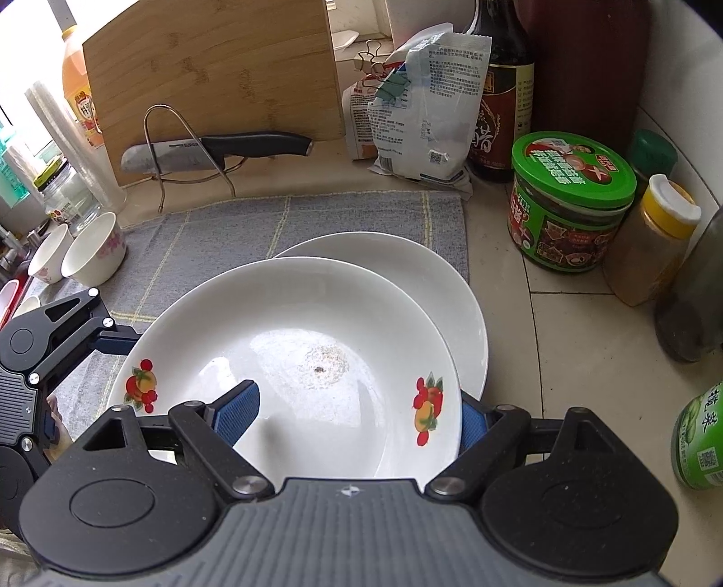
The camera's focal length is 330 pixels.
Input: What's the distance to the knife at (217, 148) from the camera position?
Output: 319 mm
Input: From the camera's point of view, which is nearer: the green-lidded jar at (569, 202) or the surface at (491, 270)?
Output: the green-lidded jar at (569, 202)
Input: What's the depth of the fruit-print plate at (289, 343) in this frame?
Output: 173 mm
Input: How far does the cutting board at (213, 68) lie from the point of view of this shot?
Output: 273 mm
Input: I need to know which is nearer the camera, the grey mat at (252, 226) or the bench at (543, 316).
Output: the bench
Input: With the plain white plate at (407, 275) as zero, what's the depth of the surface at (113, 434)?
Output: -130 mm
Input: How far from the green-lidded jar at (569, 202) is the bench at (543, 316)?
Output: 86 mm
